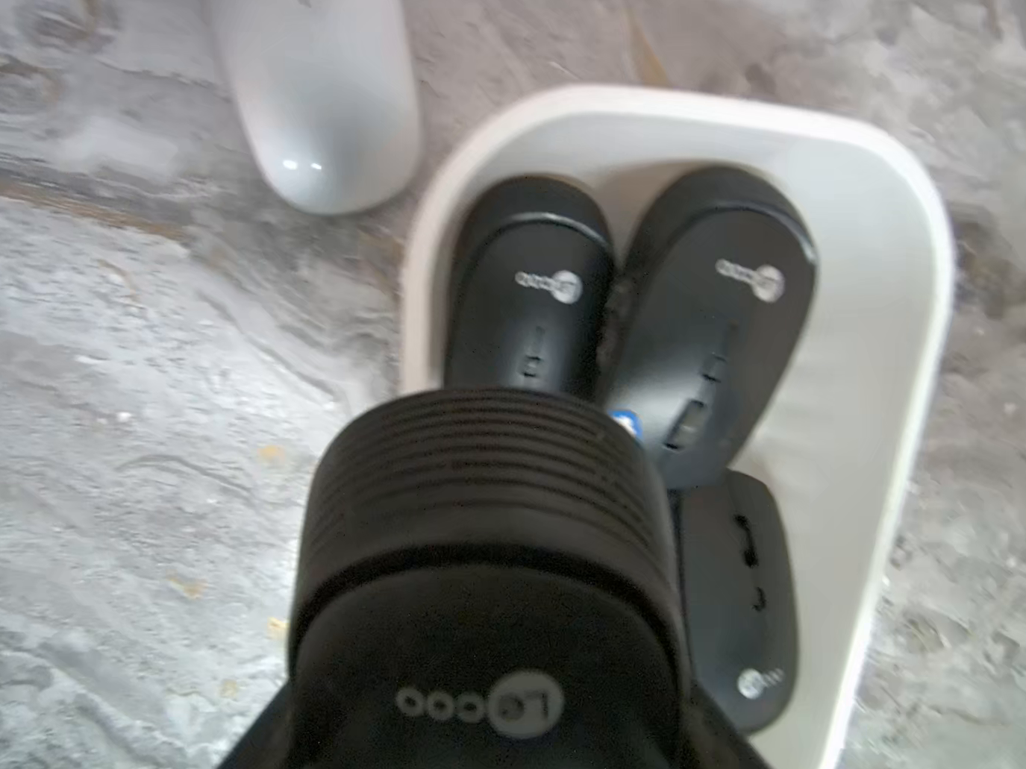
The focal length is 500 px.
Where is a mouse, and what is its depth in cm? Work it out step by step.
Pixel: (303, 0)
Edges: (226, 82), (410, 51)
Apparent size = √((410 − 226)² + (82 − 51)²) = 187 px
Physical size ≈ 5.4 cm
Depth = focal length × physical size / apparent size = 500 × 5.4 / 187 = 14.4 cm
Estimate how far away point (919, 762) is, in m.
0.29
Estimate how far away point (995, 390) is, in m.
0.24
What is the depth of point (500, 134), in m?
0.12
